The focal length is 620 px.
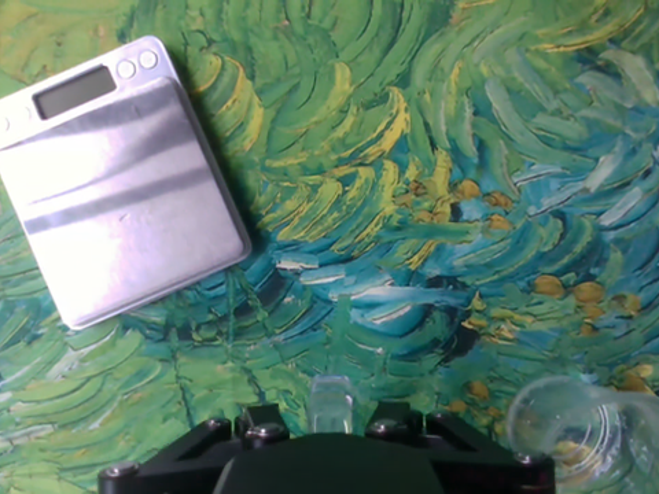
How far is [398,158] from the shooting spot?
330mm

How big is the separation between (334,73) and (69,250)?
0.544 feet

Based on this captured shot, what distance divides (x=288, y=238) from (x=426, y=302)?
0.081 metres

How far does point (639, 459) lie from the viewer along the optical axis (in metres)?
0.329

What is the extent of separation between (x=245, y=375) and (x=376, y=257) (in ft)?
0.311

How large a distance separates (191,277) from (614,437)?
23.7 cm

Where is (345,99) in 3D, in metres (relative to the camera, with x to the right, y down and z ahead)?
(0.008, -0.079, 0.331)

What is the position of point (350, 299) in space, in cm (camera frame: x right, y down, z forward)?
(1.1, 2.8, 33.2)

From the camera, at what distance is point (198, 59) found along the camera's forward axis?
0.333 m

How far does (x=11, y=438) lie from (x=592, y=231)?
329 millimetres

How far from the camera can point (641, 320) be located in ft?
1.077

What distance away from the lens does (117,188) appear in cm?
32.0

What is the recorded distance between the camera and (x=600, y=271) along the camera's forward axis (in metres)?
0.328

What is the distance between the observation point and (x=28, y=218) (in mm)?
321

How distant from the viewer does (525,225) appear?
329 mm

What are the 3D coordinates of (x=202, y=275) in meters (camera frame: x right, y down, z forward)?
(-0.066, 0.015, 0.322)

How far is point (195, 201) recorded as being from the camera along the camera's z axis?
0.319 m

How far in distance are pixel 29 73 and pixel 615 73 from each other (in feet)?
1.023
